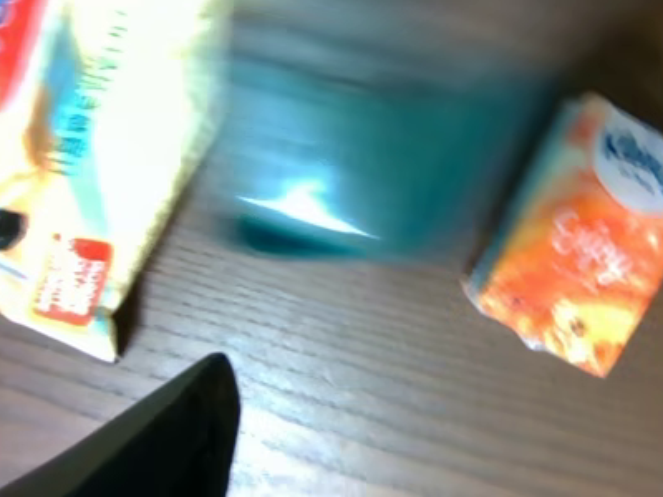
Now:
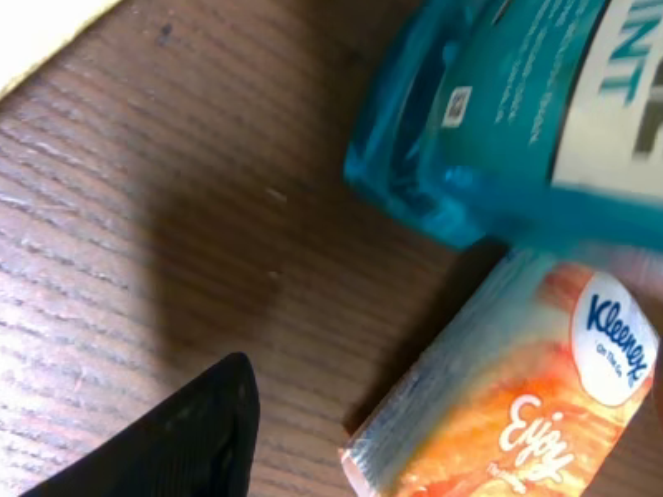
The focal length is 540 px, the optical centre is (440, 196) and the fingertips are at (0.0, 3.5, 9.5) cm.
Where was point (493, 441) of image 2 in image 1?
[549, 247]
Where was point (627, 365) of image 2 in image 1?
[658, 185]
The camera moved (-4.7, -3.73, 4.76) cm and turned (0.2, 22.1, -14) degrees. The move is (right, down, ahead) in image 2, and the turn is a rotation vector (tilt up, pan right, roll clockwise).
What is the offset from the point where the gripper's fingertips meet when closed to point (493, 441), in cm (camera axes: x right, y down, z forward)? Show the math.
Match in image 1: (549, 247)
Lens distortion: small
With the camera's turn undone = (549, 247) rotated by (-0.2, -22.1, 14) degrees = (324, 248)
Shift in y = 248 - 441 = -193 px
Pixels from centre = 248 - 196 = 52 px
Depth = (focal length * move down - pixels from centre * move ahead) / shift = (540 * (-3.73) - 52 * 4.76) / (-193) = (-2014.2 - 247.52) / (-193) = -2261.72 / (-193) = 11.7 cm
Right of the camera = (x - centre x) * depth / focal length = (493 - 440) * 11.7 / 540 = 1.1 cm
Down from the camera = (y - centre y) * depth / focal length = (441 - 196) * 11.7 / 540 = 5.3 cm
From the fingertips = (right, down, depth) - fingertips = (1.1, 5.3, 11.7) - (0.0, 3.5, 9.5) = (1.1, 1.8, 2.2) cm
If I closed now, would that point be between the fingertips? no
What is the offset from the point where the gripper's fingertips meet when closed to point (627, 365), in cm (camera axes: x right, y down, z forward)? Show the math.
Match in image 1: (658, 185)
Lens distortion: small
With the camera's turn undone = (658, 185) rotated by (-0.2, -22.1, 14) degrees = (437, 212)
Shift in x = 437 - 627 = -190 px
Pixels from centre = 437 - 440 = -3 px
Depth = (focal length * move right - pixels from centre * move ahead) / shift = (540 * (-4.7) - (-3) * 4.76) / (-190) = (-2538 - (-14.28)) / (-190) = -2523.72 / (-190) = 13.3 cm
Right of the camera = (x - centre x) * depth / focal length = (627 - 440) * 13.3 / 540 = 4.6 cm
Down from the camera = (y - centre y) * depth / focal length = (365 - 196) * 13.3 / 540 = 4.2 cm
From the fingertips = (right, down, depth) - fingertips = (4.6, 4.2, 13.3) - (0.0, 3.5, 9.5) = (4.6, 0.7, 3.8) cm
If I closed now, would that point be between the fingertips? no
